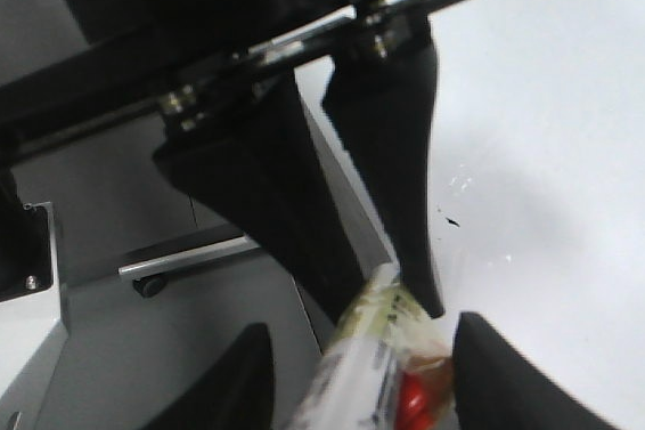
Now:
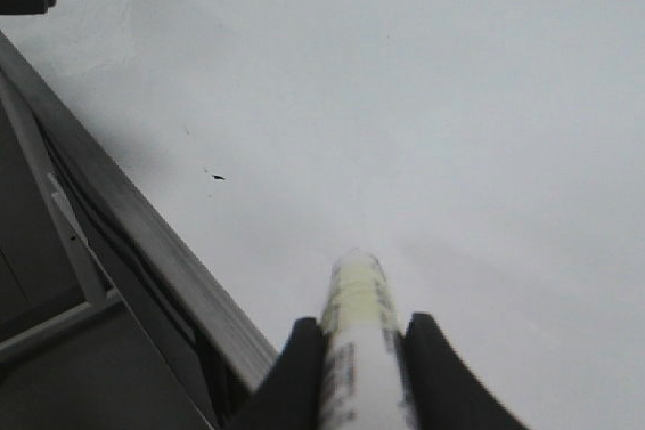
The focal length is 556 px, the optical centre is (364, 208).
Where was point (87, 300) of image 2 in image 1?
[243, 236]
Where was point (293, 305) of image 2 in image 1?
hidden
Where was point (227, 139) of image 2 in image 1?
[468, 177]
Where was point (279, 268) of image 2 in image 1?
hidden
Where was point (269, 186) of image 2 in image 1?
[509, 246]
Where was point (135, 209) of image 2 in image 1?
[357, 223]
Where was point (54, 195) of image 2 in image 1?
hidden
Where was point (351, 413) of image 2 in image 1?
moved
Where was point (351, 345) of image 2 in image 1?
moved
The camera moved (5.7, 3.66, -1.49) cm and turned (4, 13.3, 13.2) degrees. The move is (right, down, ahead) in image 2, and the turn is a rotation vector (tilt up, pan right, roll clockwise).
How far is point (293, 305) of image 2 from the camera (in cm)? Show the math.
In image 1: hidden, so can't triangulate
Depth by eye: about 24.7 cm
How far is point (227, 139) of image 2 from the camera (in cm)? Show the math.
In image 1: (468, 177)
Lens distortion: small
With the camera's turn undone = (468, 177) rotated by (-4, -13.3, -13.2) degrees = (334, 208)
Disparity in x = 334 - 227 = 107 px
Pixels from centre = 334 - 364 = -30 px
Depth = (focal length * move right - pixels from centre * move ahead) / disparity = (556 * 5.7 - (-30) * (-1.49)) / 107 = (3169.2 - 44.7) / 107 = 3124.5 / 107 = 29.2 cm
